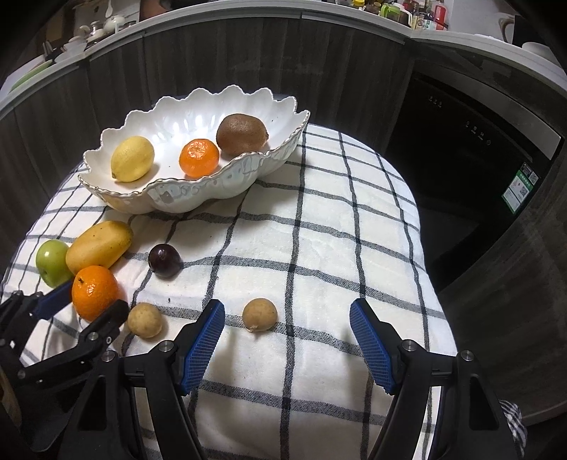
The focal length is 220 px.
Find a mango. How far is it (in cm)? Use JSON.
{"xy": [107, 240], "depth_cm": 14.3}
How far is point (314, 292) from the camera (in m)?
0.17
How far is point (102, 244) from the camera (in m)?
0.14
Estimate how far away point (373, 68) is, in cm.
52.6
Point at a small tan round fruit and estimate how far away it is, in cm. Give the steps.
Position in the image: (260, 313)
Endpoints: (243, 322), (275, 307)
Size in the image = sqrt((275 - 243)**2 + (322 - 307)**2) = 35 px
Physical size ~ 2.3 cm
Distance = focal length * physical size / size in the image = 220 * 2.3 / 35 = 14.5 cm
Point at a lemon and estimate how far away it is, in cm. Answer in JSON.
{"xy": [133, 157], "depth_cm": 19.1}
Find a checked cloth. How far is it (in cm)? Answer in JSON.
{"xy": [325, 232], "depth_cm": 20.6}
